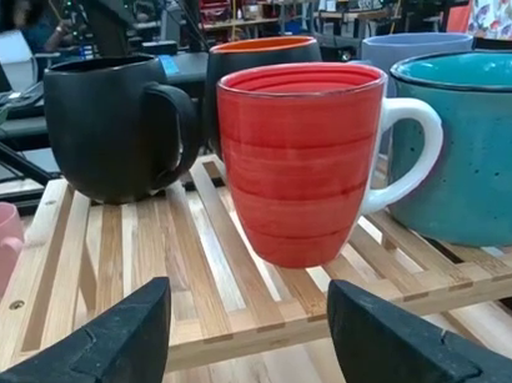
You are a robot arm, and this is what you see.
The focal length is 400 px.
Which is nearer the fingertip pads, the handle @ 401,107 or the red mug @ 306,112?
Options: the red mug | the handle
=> the red mug
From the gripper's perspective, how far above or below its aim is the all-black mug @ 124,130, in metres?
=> Up 0.018 m
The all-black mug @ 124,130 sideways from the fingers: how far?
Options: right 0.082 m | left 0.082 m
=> left 0.082 m
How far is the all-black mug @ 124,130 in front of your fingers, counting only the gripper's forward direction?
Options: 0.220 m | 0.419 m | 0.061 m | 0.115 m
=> 0.220 m
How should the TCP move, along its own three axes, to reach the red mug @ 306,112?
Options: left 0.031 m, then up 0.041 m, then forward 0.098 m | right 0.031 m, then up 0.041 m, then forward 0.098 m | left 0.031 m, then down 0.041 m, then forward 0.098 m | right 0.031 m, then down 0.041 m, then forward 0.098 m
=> right 0.031 m, then up 0.041 m, then forward 0.098 m
